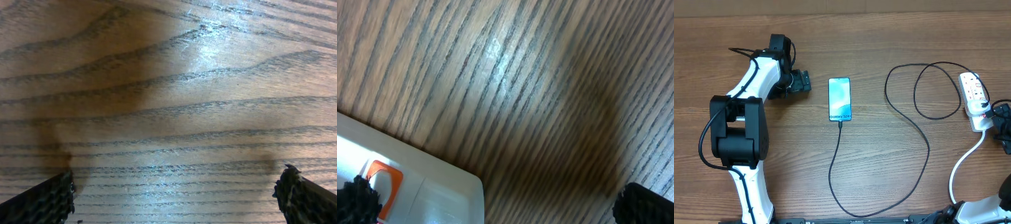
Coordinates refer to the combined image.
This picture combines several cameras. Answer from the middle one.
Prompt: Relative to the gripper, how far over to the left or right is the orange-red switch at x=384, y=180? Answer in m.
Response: left by 0.050m

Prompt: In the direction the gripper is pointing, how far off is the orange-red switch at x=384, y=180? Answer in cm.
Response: 0.9cm

